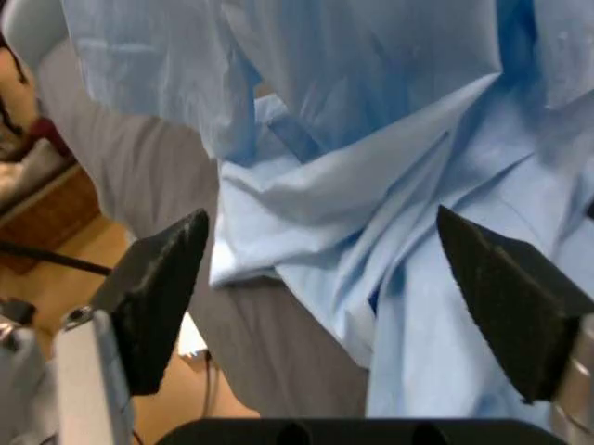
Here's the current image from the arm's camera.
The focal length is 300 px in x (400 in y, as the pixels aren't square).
Operator: Is the distance from the camera to point 533,82 greater than the distance to point 79,245?
(1) Yes
(2) No
Robot: 2
Operator: Quick one: depth of point 187,201?
(1) 28.8 cm
(2) 19.8 cm
(3) 41.7 cm
(4) 13.7 cm
Robot: 3
Operator: Point 235,135 is how far from the camera?
(1) 17.1 cm
(2) 46.8 cm
(3) 28.3 cm
Robot: 3
Operator: Give me the range from the camera to point 524,105.
(1) 40.9 cm
(2) 24.6 cm
Robot: 2
Operator: Please give distance of point 235,135 from point 118,234.
(1) 456.4 cm
(2) 118.3 cm
(3) 60.2 cm
(4) 232.4 cm
Robot: 2
Operator: Which is the closer of the two, point 118,234 or point 252,219?
(1) point 118,234
(2) point 252,219
Robot: 2
Operator: Not the pixel distance, the real one: how far is point 252,219 from point 524,105?
(1) 24.6 cm
(2) 11.4 cm
(3) 53.0 cm
Robot: 1
